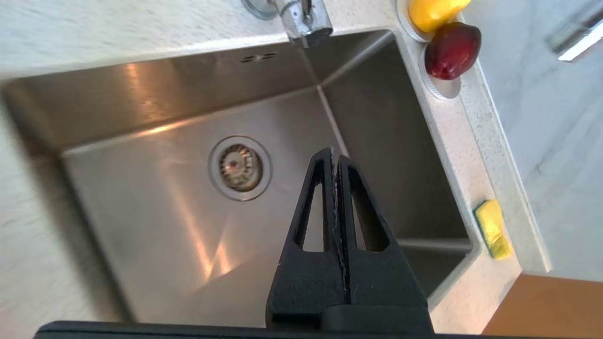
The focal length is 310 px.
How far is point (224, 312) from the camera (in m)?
0.471
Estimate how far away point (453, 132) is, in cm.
53.1
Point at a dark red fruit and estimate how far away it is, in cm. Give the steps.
Position in the image: (453, 47)
Edges: (428, 44), (476, 58)
Apparent size = √((476 − 428)² + (58 − 44)²) = 50 px
Physical size ≈ 7.7 cm
Depth = focal length × physical size ÷ apparent size = 310 × 7.7 ÷ 50 = 47.7 cm
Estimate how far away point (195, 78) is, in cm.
36.4
